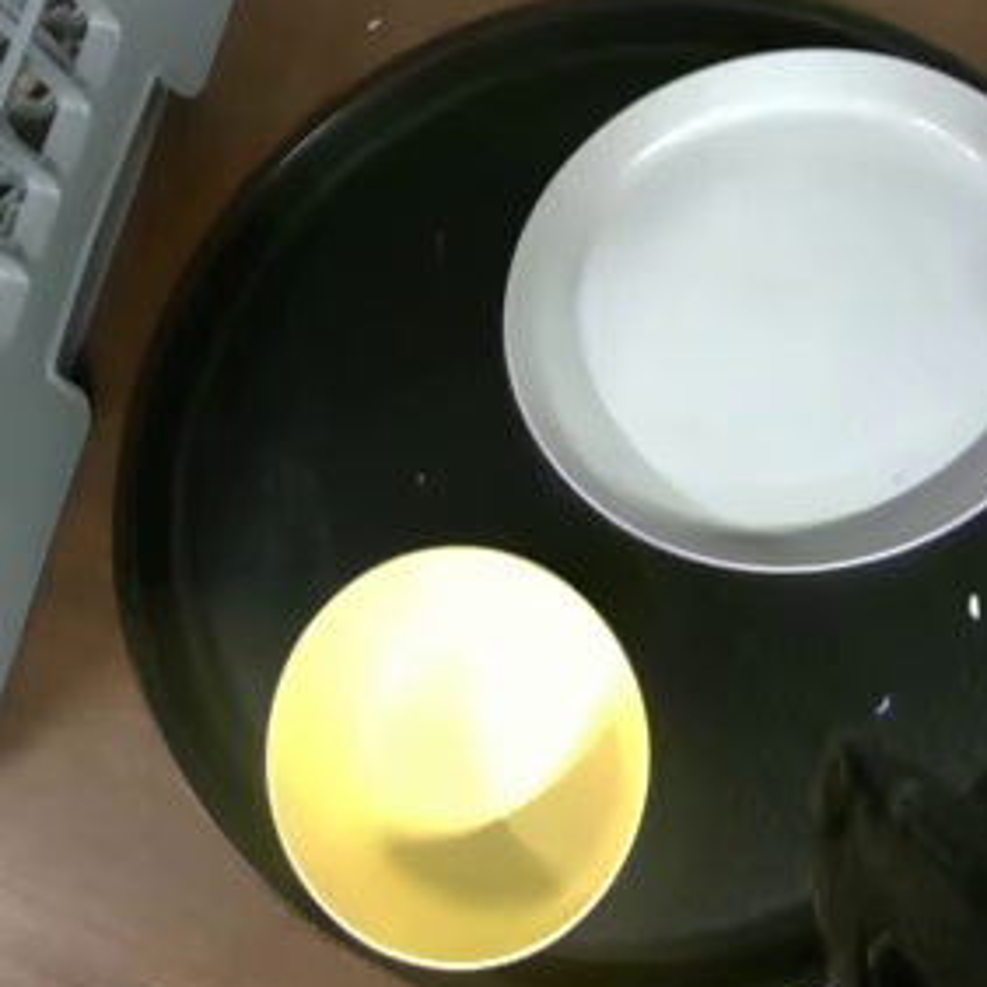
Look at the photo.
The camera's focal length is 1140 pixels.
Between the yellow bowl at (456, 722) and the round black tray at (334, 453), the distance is 11.5 cm.
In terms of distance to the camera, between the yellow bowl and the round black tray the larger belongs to the round black tray.
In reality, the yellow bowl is 11.9 cm wide.
